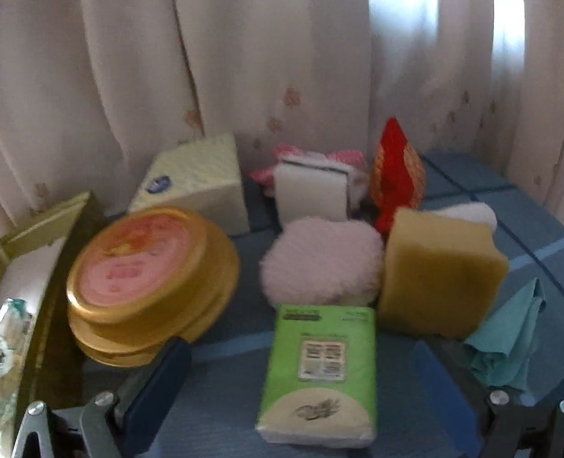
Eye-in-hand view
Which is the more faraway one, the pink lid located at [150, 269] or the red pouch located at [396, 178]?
The red pouch is the more distant one.

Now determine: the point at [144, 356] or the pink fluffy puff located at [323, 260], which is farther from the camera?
The pink fluffy puff located at [323, 260] is the more distant one.

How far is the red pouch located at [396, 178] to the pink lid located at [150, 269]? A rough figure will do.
Straight line: 175 millimetres.

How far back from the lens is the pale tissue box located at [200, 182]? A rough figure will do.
About 206 millimetres.

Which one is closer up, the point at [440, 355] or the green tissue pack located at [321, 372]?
The point at [440, 355], it seems.

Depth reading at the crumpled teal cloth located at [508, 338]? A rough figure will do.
That's 101 millimetres.

